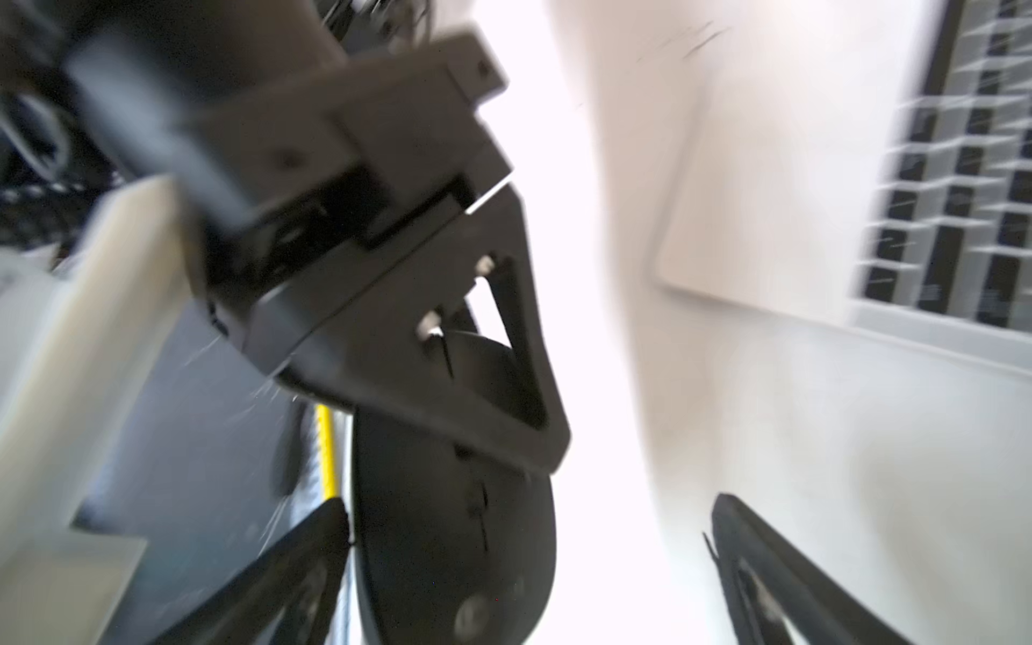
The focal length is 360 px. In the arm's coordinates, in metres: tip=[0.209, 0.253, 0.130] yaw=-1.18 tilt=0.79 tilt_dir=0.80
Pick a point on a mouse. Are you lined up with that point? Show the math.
Mouse: at (446, 530)
Going straight down, the gripper lands at: (546, 507)
Error right in the image ≈ -0.020 m
Error up in the image ≈ -0.002 m
Image right, in the arm's axes = (cos(yaw), sin(yaw)) = (cos(-1.18), sin(-1.18)) = (0.381, -0.925)
Image up, in the arm's axes = (-sin(yaw), cos(yaw)) = (0.925, 0.381)
Move = error right · image right + error up · image up = -0.020 · (0.381, -0.925) + (-0.002) · (0.925, 0.381) = (-0.009, 0.018) m
Target = tip + move = (0.209, 0.253) + (-0.009, 0.018) = (0.200, 0.271) m
Distance to move = √((-0.009)² + 0.018²) = 0.02012 m
Lined up (within 0.02 m)? 0.02012 ≥ 0.02, so no
